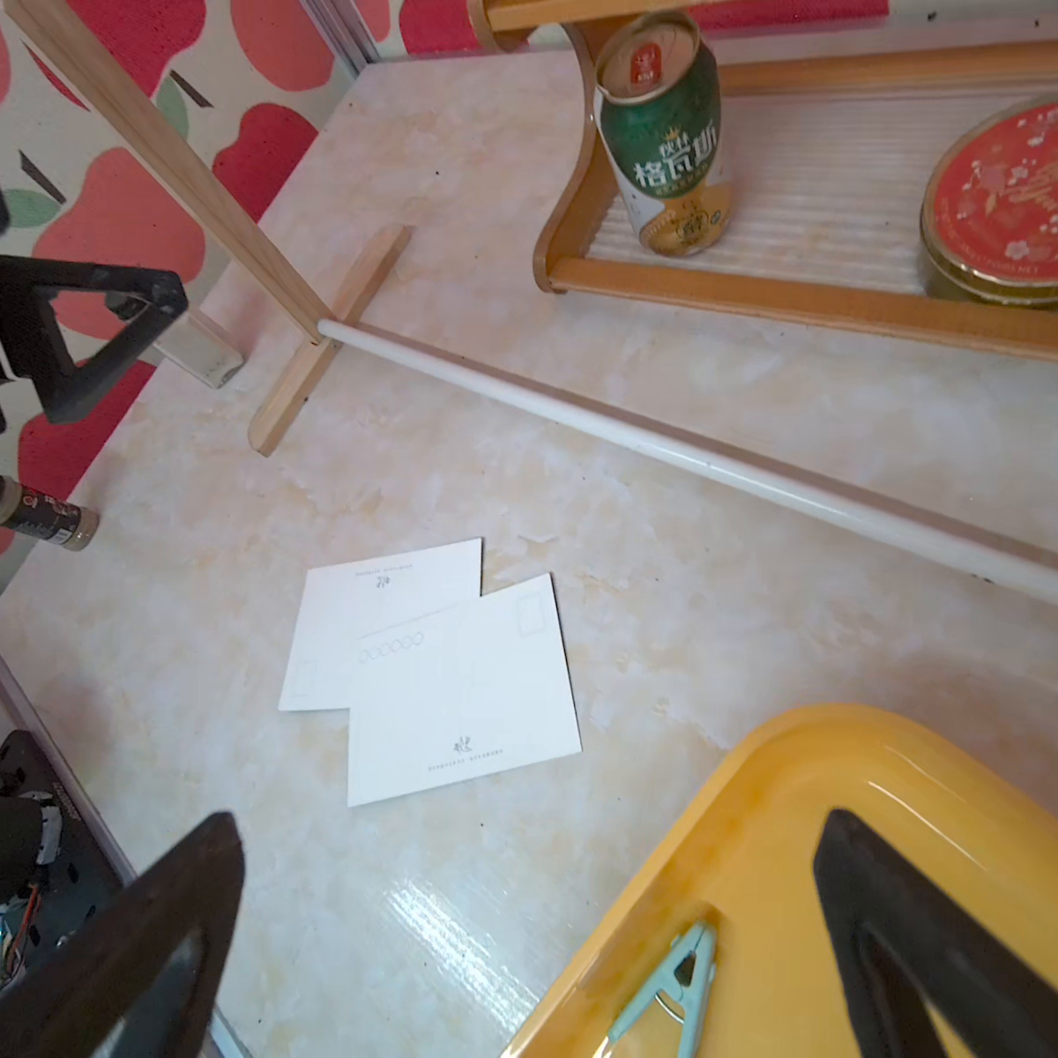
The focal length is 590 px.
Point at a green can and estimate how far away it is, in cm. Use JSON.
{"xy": [656, 71], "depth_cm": 29.9}
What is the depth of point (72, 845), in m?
0.410
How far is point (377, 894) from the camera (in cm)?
31.8
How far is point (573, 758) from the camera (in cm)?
30.5
